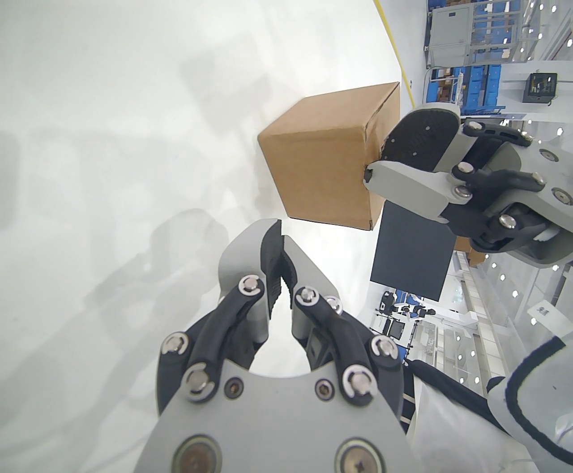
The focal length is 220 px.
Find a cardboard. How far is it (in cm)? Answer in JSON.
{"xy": [319, 147], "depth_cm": 13.8}
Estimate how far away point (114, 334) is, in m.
0.103
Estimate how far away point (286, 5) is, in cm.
15.6
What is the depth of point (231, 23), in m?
0.123
